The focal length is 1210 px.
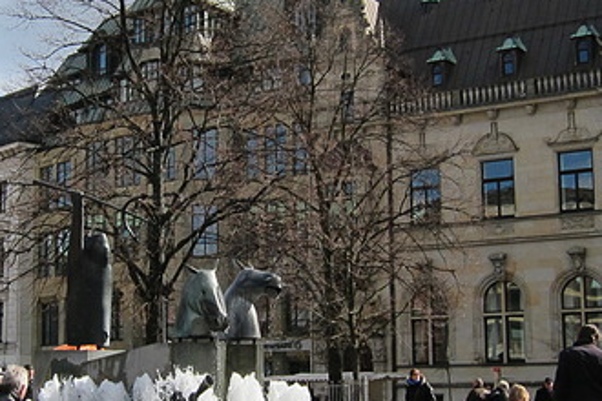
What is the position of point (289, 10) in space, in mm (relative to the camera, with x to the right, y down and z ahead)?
(-371, -5748, 36509)

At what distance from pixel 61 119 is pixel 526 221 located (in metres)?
20.8

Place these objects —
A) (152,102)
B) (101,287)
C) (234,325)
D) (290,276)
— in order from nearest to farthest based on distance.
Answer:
(234,325) → (101,287) → (152,102) → (290,276)

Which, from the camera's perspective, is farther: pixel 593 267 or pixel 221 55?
pixel 593 267

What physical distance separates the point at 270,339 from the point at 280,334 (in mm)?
1174

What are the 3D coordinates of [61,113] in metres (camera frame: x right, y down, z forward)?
(-5.92, -2.14, 29.51)

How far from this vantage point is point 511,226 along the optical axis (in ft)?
148

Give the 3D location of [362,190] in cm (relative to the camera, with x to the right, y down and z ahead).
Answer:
(215, -36, 4317)

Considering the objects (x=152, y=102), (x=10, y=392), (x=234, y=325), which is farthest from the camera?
(x=152, y=102)

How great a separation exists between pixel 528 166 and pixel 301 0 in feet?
40.5

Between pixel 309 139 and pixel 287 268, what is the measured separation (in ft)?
13.3

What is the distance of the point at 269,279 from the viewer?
16.6 meters

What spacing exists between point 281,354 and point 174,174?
8681mm

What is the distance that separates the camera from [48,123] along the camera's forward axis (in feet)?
97.3

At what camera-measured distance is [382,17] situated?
173 feet

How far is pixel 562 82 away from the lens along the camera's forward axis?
147ft

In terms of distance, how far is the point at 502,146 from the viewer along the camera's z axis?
150 ft

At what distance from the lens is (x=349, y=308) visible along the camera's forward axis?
32881 millimetres

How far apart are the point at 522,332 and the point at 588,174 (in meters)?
6.19

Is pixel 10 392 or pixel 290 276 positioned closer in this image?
pixel 10 392

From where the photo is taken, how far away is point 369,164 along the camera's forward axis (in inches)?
1363

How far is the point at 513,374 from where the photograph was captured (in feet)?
144

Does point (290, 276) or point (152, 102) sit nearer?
point (152, 102)
